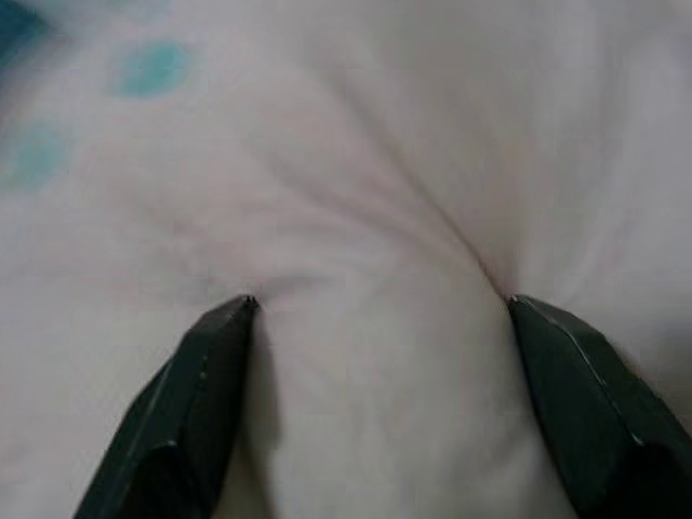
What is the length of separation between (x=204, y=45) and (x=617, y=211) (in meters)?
0.116

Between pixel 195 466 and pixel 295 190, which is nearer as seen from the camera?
pixel 195 466

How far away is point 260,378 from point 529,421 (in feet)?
0.185

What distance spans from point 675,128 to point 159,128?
0.130m

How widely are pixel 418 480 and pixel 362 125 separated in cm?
7.9

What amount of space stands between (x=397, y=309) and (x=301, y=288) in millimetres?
23

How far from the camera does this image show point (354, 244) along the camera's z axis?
0.099 meters

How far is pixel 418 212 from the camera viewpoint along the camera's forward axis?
0.103 m

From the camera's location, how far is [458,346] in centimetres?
9.1

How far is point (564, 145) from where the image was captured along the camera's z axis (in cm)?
11.2

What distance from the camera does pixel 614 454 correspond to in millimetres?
67

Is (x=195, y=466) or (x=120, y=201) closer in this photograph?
(x=195, y=466)

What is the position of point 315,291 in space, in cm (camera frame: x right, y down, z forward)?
(-0.7, 0.9, 9.8)

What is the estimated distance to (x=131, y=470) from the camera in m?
0.063

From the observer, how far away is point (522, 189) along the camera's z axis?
0.365 feet

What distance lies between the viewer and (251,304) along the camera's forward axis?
102 millimetres

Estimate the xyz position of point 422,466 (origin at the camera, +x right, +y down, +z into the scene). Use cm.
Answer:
(1.4, 3.9, 7.9)

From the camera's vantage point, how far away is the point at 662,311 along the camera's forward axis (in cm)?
9.0

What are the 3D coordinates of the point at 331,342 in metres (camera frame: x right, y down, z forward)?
(-0.003, 0.019, 0.093)

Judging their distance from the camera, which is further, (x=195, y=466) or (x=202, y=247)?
(x=202, y=247)

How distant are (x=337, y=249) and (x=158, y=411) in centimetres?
4.9
